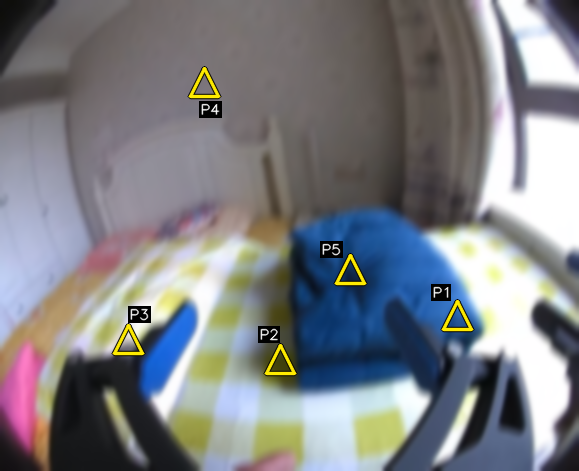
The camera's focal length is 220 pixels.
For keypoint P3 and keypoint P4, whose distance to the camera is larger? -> Keypoint P4
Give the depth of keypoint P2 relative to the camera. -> About 0.298 m
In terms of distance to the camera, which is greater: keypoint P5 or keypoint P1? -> Keypoint P5
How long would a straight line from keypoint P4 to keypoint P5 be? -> About 1.334 m
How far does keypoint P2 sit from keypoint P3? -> About 0.270 m
